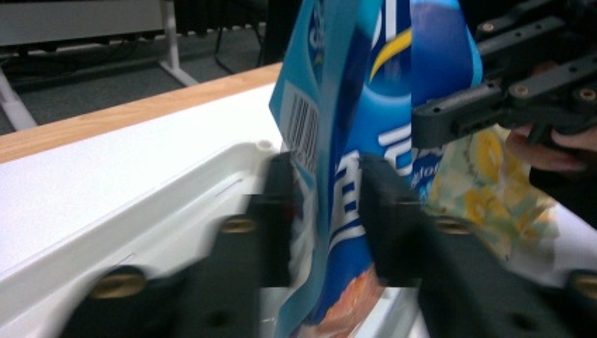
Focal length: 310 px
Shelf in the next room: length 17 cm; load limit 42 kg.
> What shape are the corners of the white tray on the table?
Rounded
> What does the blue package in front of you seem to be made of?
It seems to be made of thin, flexible plastic film.
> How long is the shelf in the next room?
17 cm
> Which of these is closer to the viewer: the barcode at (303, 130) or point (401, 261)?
Point (401, 261)
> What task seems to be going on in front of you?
A blue package is being handled by grippers over a white tray.
